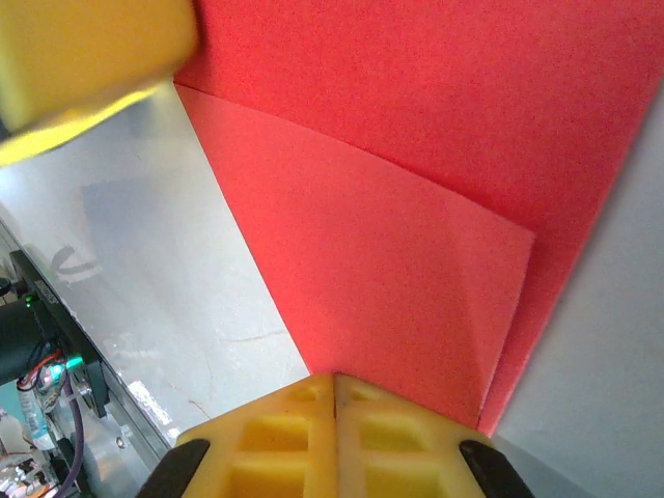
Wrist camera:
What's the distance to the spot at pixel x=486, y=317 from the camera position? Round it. 6 centimeters.
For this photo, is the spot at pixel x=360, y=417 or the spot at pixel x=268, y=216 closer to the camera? The spot at pixel x=360, y=417.
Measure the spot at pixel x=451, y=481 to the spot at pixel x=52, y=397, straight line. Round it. 39 centimeters.
